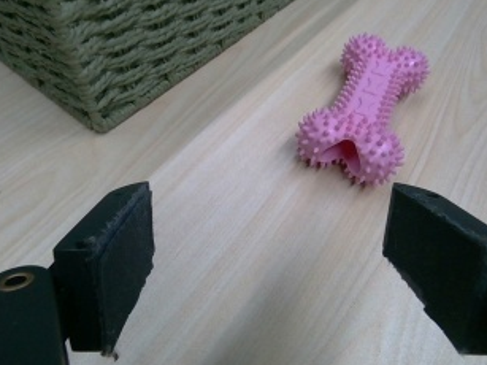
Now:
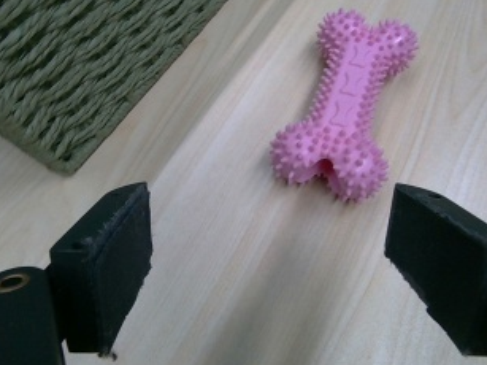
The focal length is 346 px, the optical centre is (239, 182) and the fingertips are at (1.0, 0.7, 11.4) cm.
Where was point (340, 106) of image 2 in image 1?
[363, 101]
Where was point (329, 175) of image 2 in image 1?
[348, 160]
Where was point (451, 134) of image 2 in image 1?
[456, 148]
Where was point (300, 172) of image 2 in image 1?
[325, 148]
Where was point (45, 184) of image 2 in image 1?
[77, 138]
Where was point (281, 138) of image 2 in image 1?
[310, 118]
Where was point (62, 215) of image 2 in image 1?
[89, 164]
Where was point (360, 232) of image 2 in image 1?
[374, 216]
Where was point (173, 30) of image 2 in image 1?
[217, 30]
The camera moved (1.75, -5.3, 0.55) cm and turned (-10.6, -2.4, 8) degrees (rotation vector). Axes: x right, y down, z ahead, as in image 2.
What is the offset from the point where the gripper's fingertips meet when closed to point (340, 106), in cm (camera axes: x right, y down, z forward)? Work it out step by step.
Same point in image 1: (363, 101)
Lens distortion: small
With the camera's turn undone = (363, 101) rotated by (10.6, 2.4, -8) degrees = (371, 8)
Disparity in y = 8 - 106 = -98 px
Pixels from centre = 8 - 182 = -174 px
Depth = (focal length * move down - pixels from centre * move ahead) / disparity = (346 * (-5.3) - (-174) * 0.55) / (-98) = (-1833.8 - (-95.7)) / (-98) = -1738.1 / (-98) = 17.7 cm
Right of the camera = (x - centre x) * depth / focal length = (340 - 239) * 17.7 / 346 = 5.2 cm
Down from the camera = (y - centre y) * depth / focal length = (106 - 182) * 17.7 / 346 = -3.9 cm
Offset = (right, down, depth) - fingertips = (5.2, -3.9, 17.7) - (1.0, 0.7, 11.4) = (4.2, -4.6, 6.3) cm
Is that point where the fingertips would close? no
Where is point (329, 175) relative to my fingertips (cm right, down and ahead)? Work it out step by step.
Same point in image 1: (348, 160)
Lens distortion: small
With the camera's turn undone = (348, 160) rotated by (10.6, 2.4, -8) degrees = (359, 77)
Disparity in y = 77 - 175 = -98 px
Pixels from centre = 77 - 182 = -105 px
Depth = (focal length * move down - pixels from centre * move ahead) / disparity = (346 * (-5.3) - (-105) * 0.55) / (-98) = (-1833.8 - (-57.75)) / (-98) = -1776.05 / (-98) = 18.1 cm
Right of the camera = (x - centre x) * depth / focal length = (329 - 239) * 18.1 / 346 = 4.7 cm
Down from the camera = (y - centre y) * depth / focal length = (175 - 182) * 18.1 / 346 = -0.4 cm
Offset = (right, down, depth) - fingertips = (4.7, -0.4, 18.1) - (1.0, 0.7, 11.4) = (3.7, -1.1, 6.7) cm
Is that point where the fingertips would close? no
